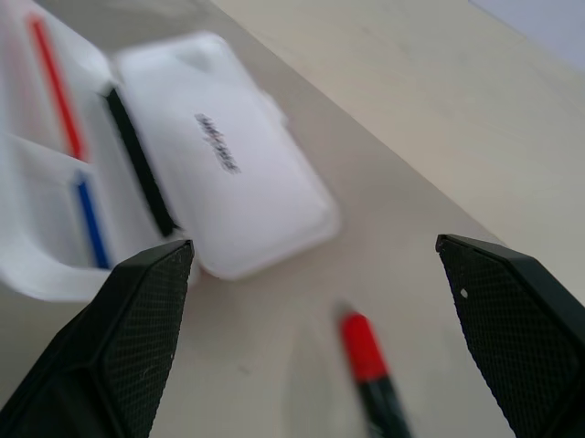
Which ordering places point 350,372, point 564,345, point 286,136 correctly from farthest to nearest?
point 286,136 > point 350,372 > point 564,345

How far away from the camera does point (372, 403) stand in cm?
18.8

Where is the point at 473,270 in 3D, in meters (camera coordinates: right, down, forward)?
(0.043, 0.012, 0.082)

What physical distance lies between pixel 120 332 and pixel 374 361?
6.61 inches

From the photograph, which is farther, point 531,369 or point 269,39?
point 269,39

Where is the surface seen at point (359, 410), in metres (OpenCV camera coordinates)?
(0.037, 0.100, 0.186)

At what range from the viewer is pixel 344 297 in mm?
216

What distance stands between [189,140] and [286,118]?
8.5cm

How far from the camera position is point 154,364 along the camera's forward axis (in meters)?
0.07

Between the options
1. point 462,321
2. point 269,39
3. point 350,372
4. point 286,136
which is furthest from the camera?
point 269,39

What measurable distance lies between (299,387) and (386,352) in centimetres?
5.4

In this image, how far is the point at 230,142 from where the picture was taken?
0.846 feet

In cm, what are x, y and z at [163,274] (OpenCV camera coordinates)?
(-2.7, 1.2, 7.9)

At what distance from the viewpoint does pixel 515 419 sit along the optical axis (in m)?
0.07

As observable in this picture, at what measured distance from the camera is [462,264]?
0.290 feet

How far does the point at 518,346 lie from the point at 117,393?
7.2 centimetres

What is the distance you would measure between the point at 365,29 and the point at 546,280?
1.403 ft

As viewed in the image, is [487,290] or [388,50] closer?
[487,290]

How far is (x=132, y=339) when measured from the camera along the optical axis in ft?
0.21

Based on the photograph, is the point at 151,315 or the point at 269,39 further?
the point at 269,39

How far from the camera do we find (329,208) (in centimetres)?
24.9

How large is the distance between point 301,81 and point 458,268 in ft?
0.93

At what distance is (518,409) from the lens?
6.7 cm
